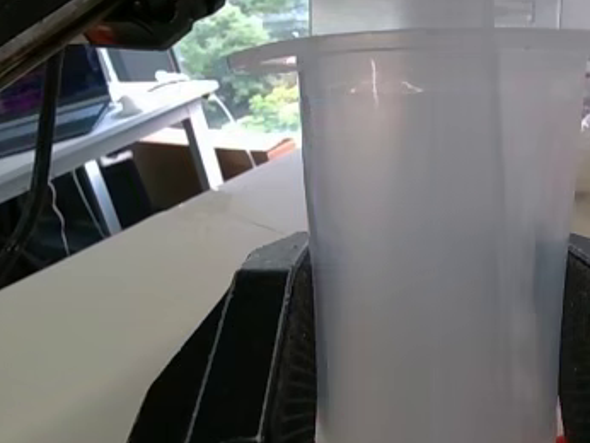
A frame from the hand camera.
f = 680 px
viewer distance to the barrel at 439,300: 8 centimeters
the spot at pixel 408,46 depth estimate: 7 centimeters
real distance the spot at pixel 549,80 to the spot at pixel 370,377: 4 centimeters
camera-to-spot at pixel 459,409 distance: 8 centimeters
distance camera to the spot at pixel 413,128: 8 centimeters
